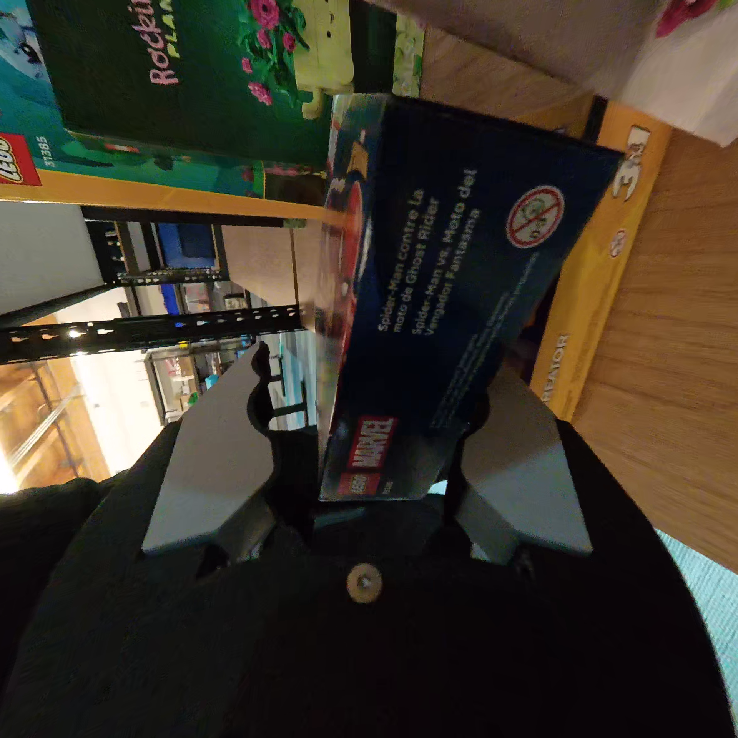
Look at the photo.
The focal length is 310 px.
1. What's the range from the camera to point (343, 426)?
9.1 centimeters.
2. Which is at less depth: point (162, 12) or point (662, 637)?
Point (662, 637).
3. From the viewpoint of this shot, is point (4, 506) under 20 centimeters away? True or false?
False.
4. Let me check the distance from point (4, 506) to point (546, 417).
47.6 centimeters.
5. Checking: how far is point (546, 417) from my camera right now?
8.9 centimeters.
